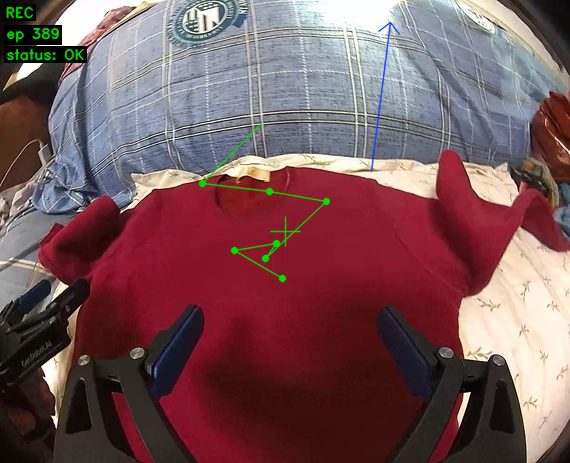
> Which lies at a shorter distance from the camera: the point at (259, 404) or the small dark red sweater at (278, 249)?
The point at (259, 404) is in front.
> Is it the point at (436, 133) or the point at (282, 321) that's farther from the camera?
It's the point at (436, 133).
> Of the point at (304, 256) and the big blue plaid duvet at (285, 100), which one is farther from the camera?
That's the big blue plaid duvet at (285, 100).
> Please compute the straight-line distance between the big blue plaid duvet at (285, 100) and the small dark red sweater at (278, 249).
About 23.6 cm apart.
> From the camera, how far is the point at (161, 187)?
Roughly 32.9 cm from the viewpoint.
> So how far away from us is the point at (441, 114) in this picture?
Maybe 25.1 cm.
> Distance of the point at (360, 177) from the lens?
Around 26.2 cm.
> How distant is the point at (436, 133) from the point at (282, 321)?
About 36.4 cm, straight-line.
